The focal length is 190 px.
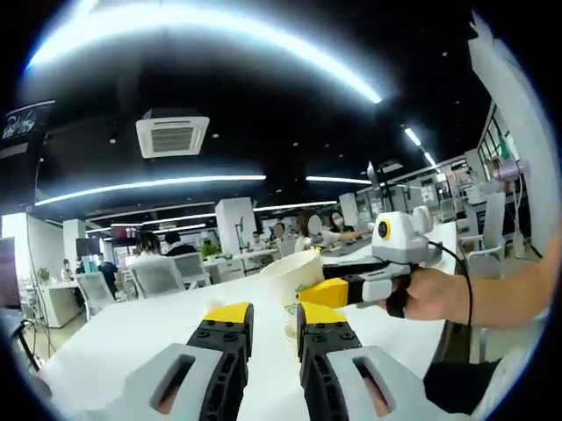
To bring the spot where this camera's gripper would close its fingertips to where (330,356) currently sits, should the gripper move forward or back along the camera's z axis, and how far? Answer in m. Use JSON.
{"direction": "back", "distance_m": 0.066}

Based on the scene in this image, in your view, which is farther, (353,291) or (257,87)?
(257,87)

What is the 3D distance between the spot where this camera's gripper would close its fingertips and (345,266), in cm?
16.8

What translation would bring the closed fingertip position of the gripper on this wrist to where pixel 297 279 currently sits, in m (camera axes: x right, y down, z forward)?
(0.021, 0.010, 0.055)

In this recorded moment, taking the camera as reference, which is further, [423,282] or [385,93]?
[385,93]

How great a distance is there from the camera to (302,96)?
6.764 feet

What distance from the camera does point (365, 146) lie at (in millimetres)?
3706

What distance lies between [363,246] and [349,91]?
211.6 cm

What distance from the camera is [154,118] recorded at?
150.5 cm

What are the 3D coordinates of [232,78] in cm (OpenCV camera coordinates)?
(-51.7, -156.4, 157.8)

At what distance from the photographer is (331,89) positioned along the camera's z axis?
1.95m

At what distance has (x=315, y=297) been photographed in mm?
172

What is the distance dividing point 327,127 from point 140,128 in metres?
2.84

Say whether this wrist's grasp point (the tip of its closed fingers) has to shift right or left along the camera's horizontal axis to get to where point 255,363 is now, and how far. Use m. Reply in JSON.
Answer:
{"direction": "left", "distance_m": 0.044}

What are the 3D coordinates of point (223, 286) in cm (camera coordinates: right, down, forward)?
(-32.7, 39.6, 101.6)

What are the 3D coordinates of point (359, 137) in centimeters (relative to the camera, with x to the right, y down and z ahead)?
(164.6, -167.8, 327.6)

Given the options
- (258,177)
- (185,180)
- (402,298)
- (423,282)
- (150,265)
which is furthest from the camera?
(258,177)

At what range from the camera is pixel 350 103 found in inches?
89.39

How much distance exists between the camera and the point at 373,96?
1944 mm

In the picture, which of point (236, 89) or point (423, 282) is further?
point (236, 89)

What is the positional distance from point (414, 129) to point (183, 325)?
4.81 m

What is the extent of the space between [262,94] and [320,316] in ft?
8.05

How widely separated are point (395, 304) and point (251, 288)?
0.79 metres

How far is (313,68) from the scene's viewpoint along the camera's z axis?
1595 mm

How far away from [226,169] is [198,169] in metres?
0.62

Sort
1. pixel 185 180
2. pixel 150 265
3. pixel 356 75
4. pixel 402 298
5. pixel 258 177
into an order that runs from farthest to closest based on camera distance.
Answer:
1. pixel 258 177
2. pixel 185 180
3. pixel 356 75
4. pixel 150 265
5. pixel 402 298

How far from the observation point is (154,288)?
118.0 centimetres
